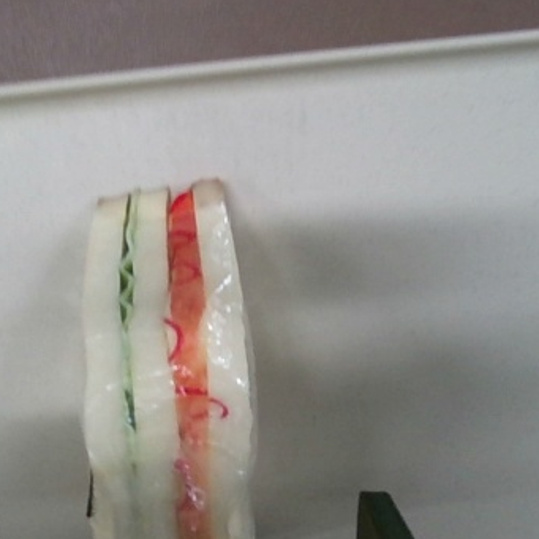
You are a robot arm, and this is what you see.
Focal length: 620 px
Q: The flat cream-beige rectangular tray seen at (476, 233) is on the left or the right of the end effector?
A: right
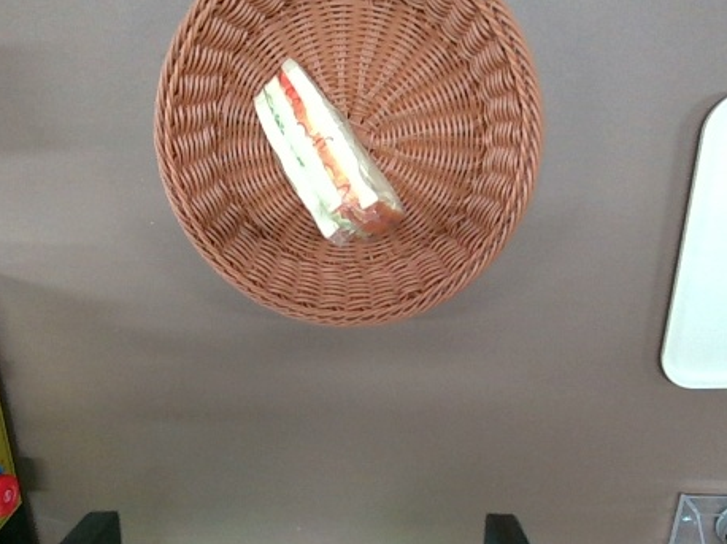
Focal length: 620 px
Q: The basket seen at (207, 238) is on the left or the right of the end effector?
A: left
